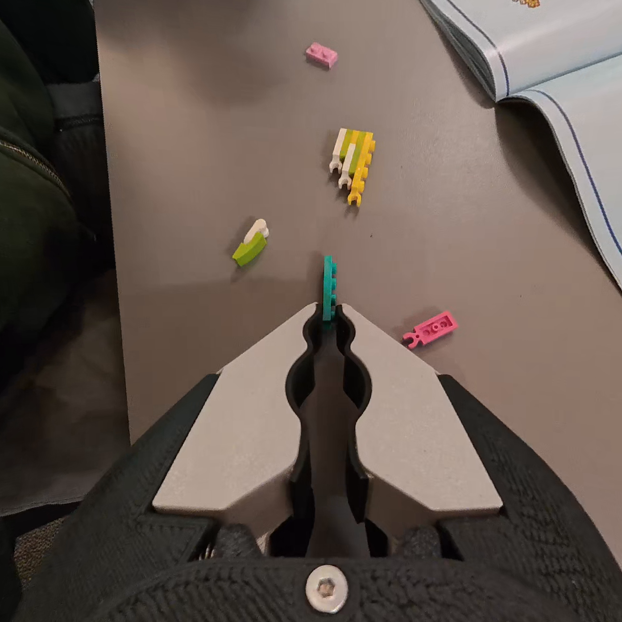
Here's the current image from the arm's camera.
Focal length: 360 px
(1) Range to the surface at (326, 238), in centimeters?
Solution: The depth is 17.0 centimeters.
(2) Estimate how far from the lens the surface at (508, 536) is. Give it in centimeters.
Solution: 5.5 centimeters or so.
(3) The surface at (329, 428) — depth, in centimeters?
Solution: The depth is 13.9 centimeters.
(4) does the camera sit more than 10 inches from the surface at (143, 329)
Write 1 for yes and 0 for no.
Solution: 0
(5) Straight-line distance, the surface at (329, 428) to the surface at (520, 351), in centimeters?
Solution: The distance is about 8.4 centimeters.
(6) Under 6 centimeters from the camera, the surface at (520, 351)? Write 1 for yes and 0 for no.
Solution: 0
